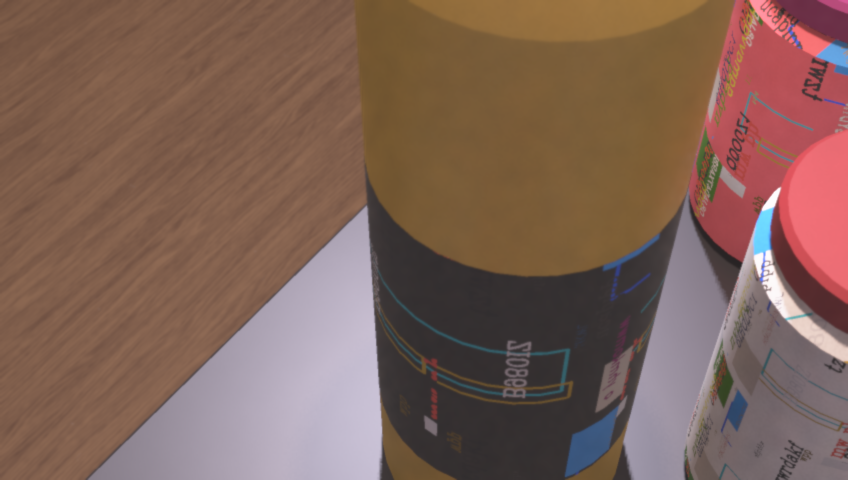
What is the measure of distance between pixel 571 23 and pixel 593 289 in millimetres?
91

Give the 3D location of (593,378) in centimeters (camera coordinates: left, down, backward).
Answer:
(-4.8, 3.9, -34.5)

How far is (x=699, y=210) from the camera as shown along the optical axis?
19.62 inches

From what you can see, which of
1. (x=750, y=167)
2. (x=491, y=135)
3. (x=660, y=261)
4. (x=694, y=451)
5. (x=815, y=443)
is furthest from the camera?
(x=750, y=167)

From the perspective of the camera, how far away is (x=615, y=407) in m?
0.373

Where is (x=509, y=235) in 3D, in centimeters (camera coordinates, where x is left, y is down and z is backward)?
(-2.0, -0.1, -28.8)

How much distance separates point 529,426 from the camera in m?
0.358

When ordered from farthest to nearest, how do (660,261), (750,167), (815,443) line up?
(750,167), (815,443), (660,261)

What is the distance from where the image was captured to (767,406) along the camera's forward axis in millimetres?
355

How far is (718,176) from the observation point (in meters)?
0.473

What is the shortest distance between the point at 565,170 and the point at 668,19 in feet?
0.141

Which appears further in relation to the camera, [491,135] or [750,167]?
[750,167]

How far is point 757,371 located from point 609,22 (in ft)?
0.498

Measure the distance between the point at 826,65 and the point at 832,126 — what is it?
2.7cm

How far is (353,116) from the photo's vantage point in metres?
1.750

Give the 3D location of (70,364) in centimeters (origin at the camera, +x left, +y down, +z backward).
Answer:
(43.5, 15.3, -149.1)

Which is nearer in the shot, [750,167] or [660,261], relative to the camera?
[660,261]

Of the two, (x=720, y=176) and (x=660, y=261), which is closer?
(x=660, y=261)

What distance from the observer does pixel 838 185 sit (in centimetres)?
33.0

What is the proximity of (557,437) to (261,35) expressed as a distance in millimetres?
1565

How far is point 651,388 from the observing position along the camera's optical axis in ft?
1.506

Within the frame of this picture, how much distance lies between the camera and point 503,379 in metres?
0.338

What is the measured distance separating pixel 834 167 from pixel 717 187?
0.143 meters
